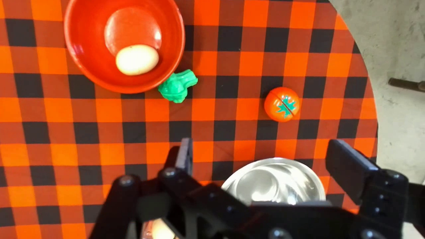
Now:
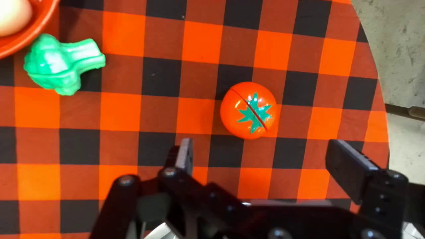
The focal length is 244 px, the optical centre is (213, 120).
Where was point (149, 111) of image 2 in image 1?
[220, 107]
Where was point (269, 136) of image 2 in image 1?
[295, 119]
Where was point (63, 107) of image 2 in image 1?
[171, 108]
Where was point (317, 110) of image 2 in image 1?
[326, 100]
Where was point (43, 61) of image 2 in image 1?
[172, 86]
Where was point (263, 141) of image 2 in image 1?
[291, 122]
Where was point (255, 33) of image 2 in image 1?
[284, 54]
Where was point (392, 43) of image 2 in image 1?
[405, 22]
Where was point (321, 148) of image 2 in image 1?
[329, 125]
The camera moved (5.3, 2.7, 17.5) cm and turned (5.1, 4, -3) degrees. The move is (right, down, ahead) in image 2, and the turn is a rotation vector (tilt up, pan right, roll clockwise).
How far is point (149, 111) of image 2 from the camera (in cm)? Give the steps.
Same point in image 1: (220, 107)
Lens distortion: small
Corrected for the turn = (220, 107) rotated by (-5.1, -4, 3) degrees = (203, 129)
Parallax in x = 203 - 149 = 54 px
Pixels from centre = 203 - 213 = -10 px
Depth = (focal length * move right - pixels from centre * move ahead) / parallax = (244 * 5.3 - (-10) * 17.5) / 54 = (1293.2 - (-175)) / 54 = 1468.2 / 54 = 27.2 cm
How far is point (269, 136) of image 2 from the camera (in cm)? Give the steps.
Same point in image 1: (295, 119)
Lens distortion: small
Corrected for the turn = (295, 119) rotated by (-5.1, -4, 3) degrees = (276, 144)
Parallax in y = 144 - 136 = 8 px, too small to triangulate
Estimated depth ≈ 30.0 cm
